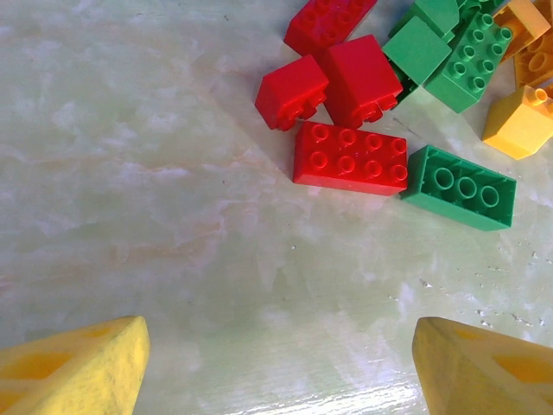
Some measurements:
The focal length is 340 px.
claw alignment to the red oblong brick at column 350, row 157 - 3.7 cm right, 0.6 cm up.
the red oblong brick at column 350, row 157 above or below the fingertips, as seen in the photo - Above.
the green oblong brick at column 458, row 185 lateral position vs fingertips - 10.4 cm right.
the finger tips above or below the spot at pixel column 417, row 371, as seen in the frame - Above.
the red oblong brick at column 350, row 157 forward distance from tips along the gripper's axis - 10.7 cm.
